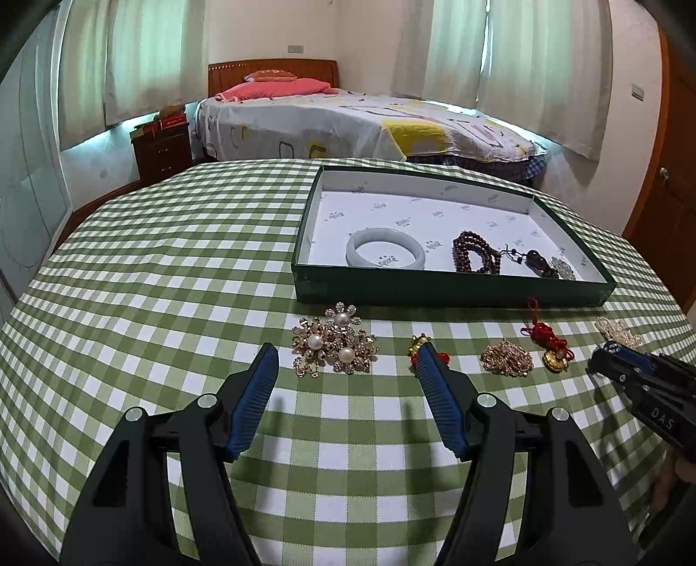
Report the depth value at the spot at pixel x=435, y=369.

about 0.095m

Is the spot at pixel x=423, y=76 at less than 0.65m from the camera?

no

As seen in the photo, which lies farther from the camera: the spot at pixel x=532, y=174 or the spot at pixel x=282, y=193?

the spot at pixel x=532, y=174

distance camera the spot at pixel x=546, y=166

about 1.262m

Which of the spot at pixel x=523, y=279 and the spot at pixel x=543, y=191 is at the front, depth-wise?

the spot at pixel x=523, y=279

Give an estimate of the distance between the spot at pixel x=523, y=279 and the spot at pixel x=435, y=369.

about 0.129m

